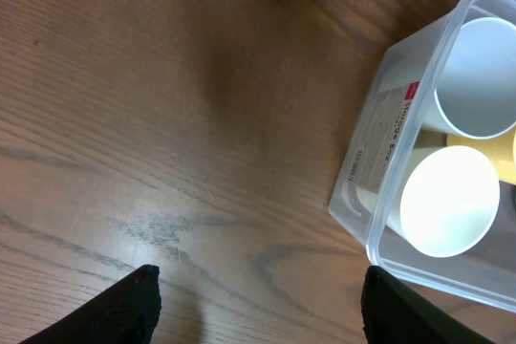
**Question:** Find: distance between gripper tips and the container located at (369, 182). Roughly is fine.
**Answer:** 15 centimetres

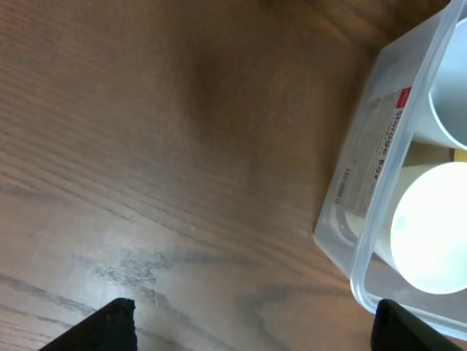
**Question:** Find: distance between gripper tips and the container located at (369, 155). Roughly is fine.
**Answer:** 17 centimetres

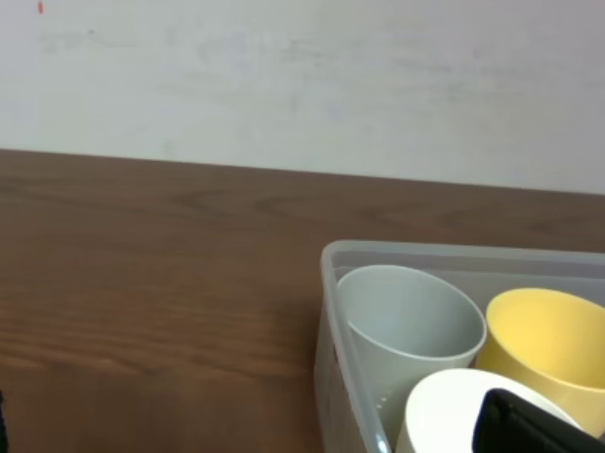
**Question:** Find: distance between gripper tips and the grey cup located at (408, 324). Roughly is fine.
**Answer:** 22 centimetres

